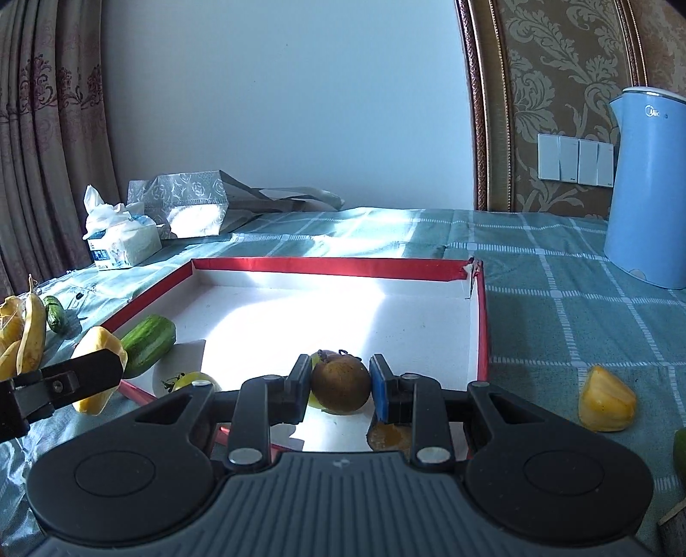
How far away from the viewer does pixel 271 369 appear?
22.1 cm

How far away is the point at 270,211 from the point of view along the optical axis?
63.5cm

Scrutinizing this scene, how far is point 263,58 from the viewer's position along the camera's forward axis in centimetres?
65.0

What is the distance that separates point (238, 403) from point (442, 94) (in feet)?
2.152

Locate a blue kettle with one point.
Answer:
(648, 188)

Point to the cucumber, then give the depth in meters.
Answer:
(148, 345), 0.209 meters

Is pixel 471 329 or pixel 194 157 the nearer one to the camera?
pixel 471 329

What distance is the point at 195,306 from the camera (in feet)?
1.043

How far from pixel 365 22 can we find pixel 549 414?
2.489 ft

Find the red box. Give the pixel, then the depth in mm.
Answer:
(335, 265), 304 mm

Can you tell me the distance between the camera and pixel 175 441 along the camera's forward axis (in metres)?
0.057

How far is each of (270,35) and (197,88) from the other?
0.283 m

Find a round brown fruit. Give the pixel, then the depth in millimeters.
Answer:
(341, 383), 122 millimeters

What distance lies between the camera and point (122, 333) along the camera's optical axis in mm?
261

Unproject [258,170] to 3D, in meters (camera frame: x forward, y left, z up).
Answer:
(0.796, 0.216, 0.306)

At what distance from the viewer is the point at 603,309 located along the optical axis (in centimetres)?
22.4

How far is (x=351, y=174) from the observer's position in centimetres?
70.7

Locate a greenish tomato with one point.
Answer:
(188, 377)

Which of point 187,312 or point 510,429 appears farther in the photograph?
point 187,312

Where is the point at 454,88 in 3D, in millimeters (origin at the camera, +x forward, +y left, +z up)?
(515, -224, 386)

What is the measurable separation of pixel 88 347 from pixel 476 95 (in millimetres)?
629

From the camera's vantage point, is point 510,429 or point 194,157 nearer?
point 510,429
